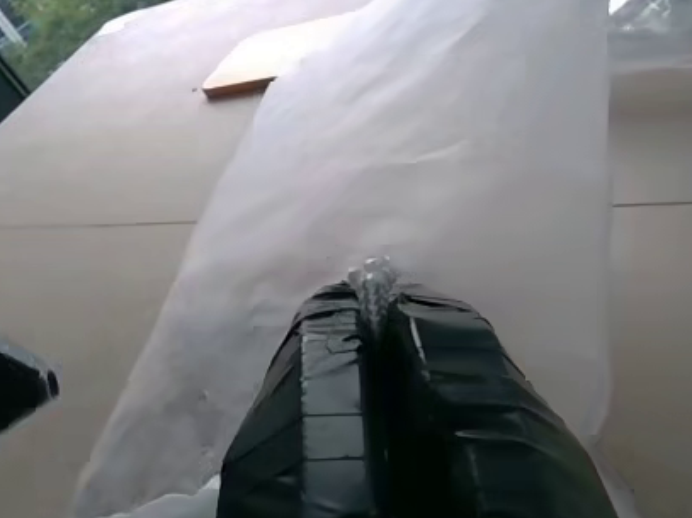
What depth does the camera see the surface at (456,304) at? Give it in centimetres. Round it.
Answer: 9 cm.
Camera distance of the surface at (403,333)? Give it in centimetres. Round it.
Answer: 8 cm.
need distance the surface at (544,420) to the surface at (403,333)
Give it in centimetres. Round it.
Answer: 2 cm.
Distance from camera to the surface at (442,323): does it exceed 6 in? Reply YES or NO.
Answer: NO.
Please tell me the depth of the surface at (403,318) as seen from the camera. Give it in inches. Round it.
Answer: 3 in.
